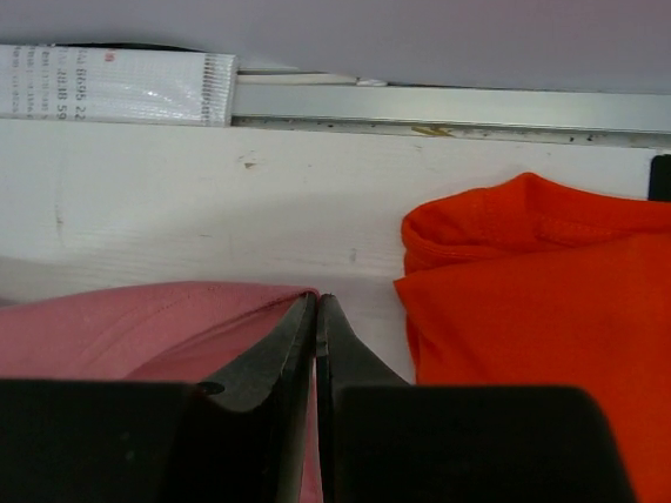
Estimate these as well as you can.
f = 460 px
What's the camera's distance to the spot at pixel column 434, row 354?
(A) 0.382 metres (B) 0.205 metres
(B)
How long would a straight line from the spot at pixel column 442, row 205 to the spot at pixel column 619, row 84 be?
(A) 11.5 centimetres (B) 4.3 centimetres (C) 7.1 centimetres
(A)
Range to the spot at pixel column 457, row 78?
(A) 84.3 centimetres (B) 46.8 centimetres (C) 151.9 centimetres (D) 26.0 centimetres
(D)
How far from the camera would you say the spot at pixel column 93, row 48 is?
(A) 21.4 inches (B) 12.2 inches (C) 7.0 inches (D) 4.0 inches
(B)
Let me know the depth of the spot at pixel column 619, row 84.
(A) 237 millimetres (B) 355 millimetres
(A)
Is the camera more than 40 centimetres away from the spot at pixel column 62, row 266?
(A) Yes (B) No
(B)
